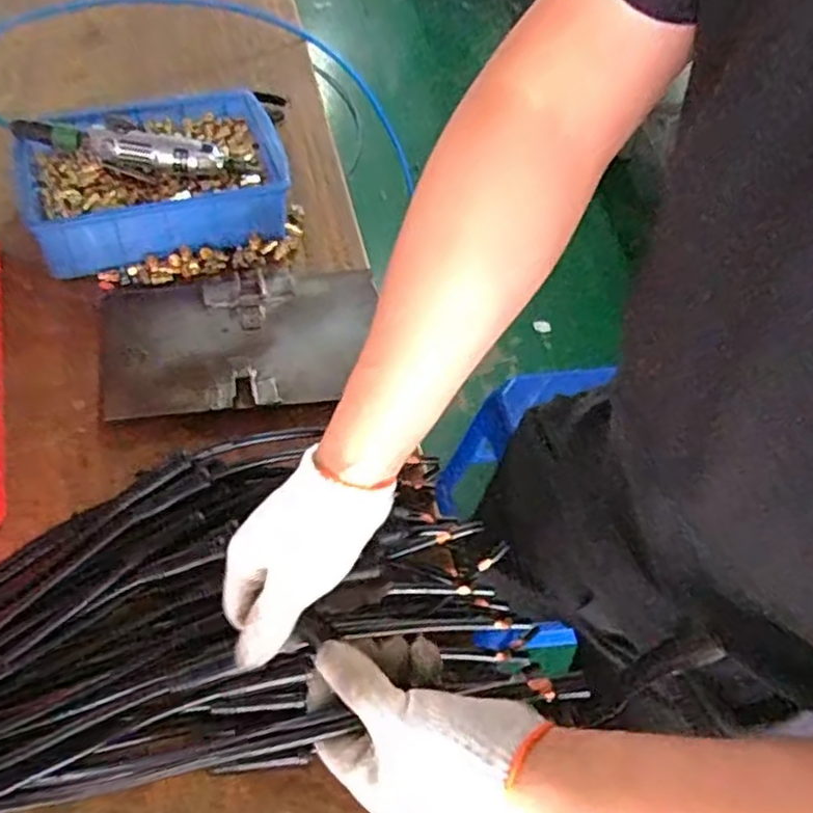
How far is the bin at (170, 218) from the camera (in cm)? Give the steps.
Opposite edges: (17, 209), (287, 152)
Actual size ≈ 32.8 cm
Size in pixels = sqrt((287 - 17)^2 + (209 - 152)^2) = 276 px
Focal length ≈ 710 px
Depth = focal length * actual size / size in pixels = 710 * 32.8 / 276 = 84.4 cm
